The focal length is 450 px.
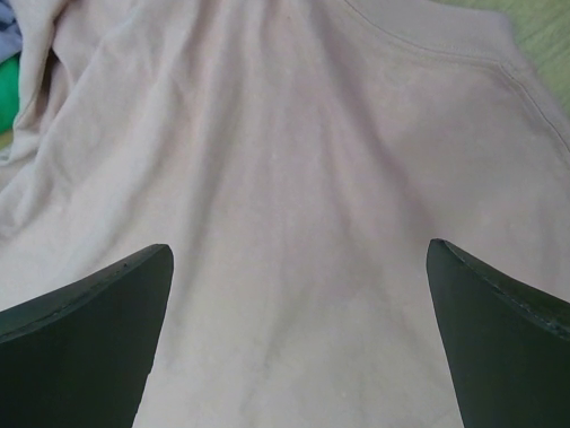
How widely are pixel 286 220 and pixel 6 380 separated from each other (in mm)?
205

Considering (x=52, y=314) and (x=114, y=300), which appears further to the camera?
(x=114, y=300)

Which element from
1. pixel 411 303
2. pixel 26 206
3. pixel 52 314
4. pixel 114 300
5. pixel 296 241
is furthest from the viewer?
pixel 26 206

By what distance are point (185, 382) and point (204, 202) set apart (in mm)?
132

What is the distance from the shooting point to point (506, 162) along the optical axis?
218 millimetres

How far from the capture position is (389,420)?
0.266 metres

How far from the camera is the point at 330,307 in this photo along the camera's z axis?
0.270 m

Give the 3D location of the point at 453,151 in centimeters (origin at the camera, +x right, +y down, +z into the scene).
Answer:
(8.8, -3.3, 22.8)

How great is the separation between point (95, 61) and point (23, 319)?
0.871 feet

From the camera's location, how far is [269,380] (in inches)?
11.69

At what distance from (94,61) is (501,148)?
0.267 metres

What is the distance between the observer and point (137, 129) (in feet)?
1.013

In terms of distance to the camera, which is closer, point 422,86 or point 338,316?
point 422,86

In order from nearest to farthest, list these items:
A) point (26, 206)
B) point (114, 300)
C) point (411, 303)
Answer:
1. point (114, 300)
2. point (411, 303)
3. point (26, 206)

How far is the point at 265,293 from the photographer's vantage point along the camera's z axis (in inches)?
11.30

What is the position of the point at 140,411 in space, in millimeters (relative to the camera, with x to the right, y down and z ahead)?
(-109, 150, 350)

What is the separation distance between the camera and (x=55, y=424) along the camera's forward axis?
8.8cm

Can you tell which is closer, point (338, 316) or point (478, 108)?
point (478, 108)

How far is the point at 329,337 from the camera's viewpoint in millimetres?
274

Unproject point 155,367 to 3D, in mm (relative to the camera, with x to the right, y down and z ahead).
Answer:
(-94, 112, 336)

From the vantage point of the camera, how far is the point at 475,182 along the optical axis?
0.741 feet

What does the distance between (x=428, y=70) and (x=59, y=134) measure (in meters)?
0.263

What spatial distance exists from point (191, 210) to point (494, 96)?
0.196m
